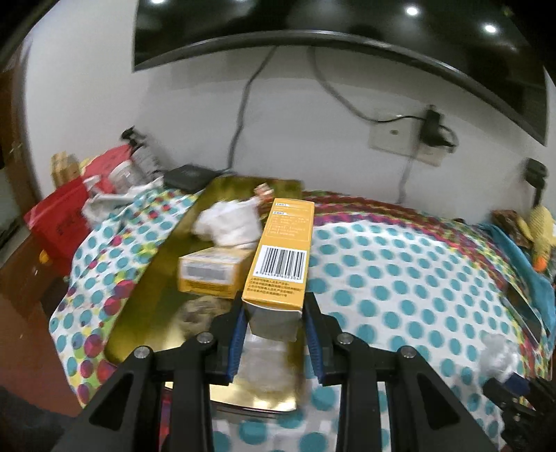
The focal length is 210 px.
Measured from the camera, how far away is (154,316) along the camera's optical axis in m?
0.193

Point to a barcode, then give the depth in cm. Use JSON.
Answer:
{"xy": [283, 253], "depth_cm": 11.7}

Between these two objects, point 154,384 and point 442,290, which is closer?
point 154,384

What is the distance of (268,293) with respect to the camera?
3.94 inches

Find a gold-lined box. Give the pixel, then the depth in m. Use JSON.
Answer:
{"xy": [139, 324], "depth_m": 0.165}

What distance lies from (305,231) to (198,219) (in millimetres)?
210

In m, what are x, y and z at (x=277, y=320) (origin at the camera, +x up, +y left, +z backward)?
(-0.041, -0.002, -0.103)

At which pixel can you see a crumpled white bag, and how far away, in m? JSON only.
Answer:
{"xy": [229, 225], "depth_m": 0.248}

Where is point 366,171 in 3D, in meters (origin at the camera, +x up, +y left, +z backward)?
(0.147, -0.199, -0.412)

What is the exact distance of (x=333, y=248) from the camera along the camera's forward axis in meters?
0.305

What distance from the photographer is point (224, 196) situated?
38.7 cm

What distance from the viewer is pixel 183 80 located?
1.204 ft

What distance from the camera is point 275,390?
0.389 ft

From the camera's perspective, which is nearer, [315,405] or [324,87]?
[315,405]

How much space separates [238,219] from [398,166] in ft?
1.179

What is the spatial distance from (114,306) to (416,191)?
590mm

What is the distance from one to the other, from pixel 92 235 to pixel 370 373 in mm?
450

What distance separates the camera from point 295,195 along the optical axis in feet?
1.210

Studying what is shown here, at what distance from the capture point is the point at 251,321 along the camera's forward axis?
0.109 metres

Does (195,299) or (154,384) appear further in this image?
(195,299)
